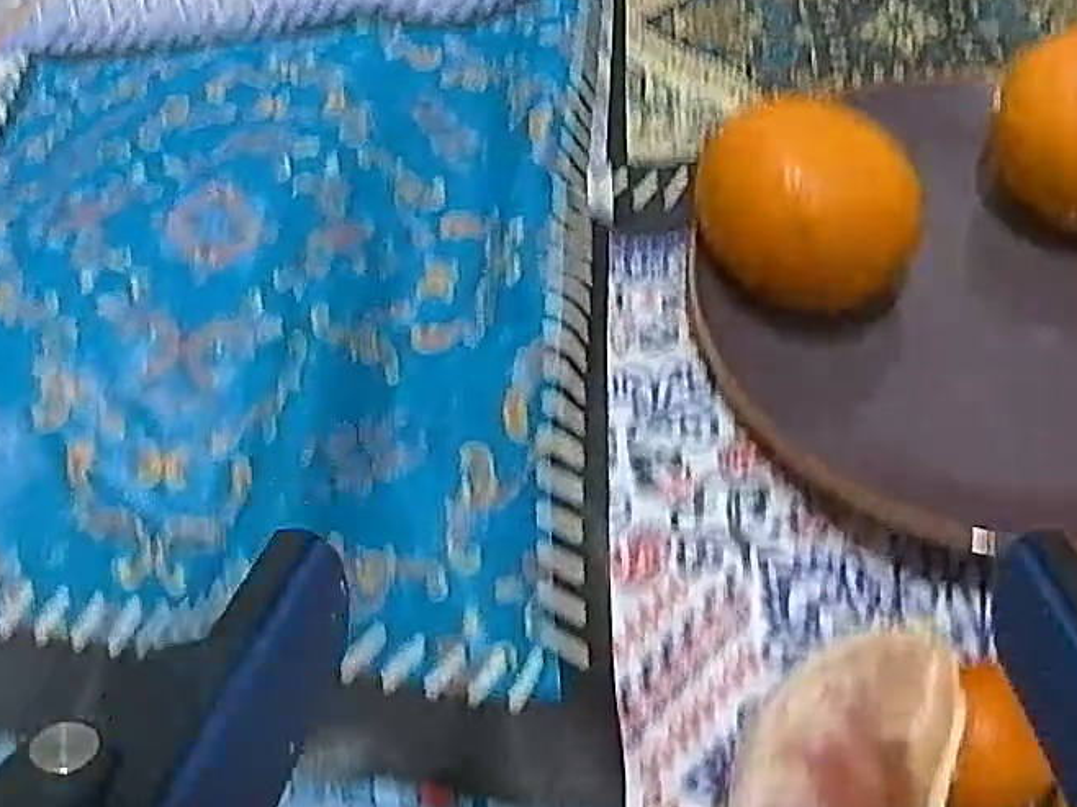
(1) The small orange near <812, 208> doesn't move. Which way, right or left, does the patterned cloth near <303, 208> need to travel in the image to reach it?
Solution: Right
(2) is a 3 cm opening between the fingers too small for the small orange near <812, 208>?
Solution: Yes
